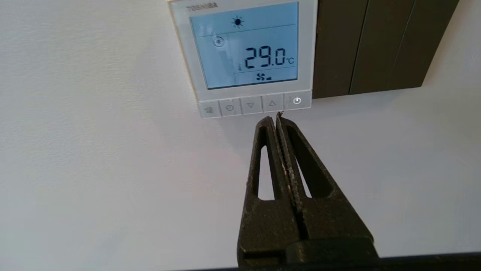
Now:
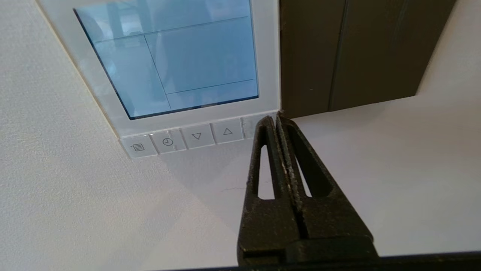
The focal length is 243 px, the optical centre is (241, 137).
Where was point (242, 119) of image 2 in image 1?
[283, 94]
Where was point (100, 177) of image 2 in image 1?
[174, 133]
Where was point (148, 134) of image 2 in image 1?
[217, 101]
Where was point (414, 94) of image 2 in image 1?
[420, 85]
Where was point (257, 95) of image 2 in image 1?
[296, 78]
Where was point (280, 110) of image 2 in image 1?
[311, 90]
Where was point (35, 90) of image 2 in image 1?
[147, 66]
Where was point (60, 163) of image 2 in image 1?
[150, 120]
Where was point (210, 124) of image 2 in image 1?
[261, 96]
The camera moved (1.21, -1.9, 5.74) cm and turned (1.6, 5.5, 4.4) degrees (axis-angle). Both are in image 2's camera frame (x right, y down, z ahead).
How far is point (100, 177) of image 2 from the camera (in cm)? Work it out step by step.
In image 1: (174, 133)
Lens distortion: small
Corrected for the turn = (174, 133) rotated by (-1.6, -5.5, -4.4) degrees = (148, 146)
Parallax in x = 148 − 100 = 48 px
Pixels from centre = 148 − 241 = -93 px
Depth = (focal length × move right − pixels from centre × move ahead) / parallax = (243 × 1.21 − (-93) × 5.74) / 48 = (294.03 − (-533.82)) / 48 = 827.85 / 48 = 17.2 cm
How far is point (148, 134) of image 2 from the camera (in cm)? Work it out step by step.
In image 1: (217, 101)
Lens distortion: small
Corrected for the turn = (217, 101) rotated by (-1.6, -5.5, -4.4) degrees = (191, 110)
Parallax in x = 191 − 148 = 43 px
Pixels from centre = 191 − 241 = -50 px
Depth = (focal length × move right − pixels from centre × move ahead) / parallax = (243 × 1.21 − (-50) × 5.74) / 43 = (294.03 − (-287)) / 43 = 581.03 / 43 = 13.5 cm
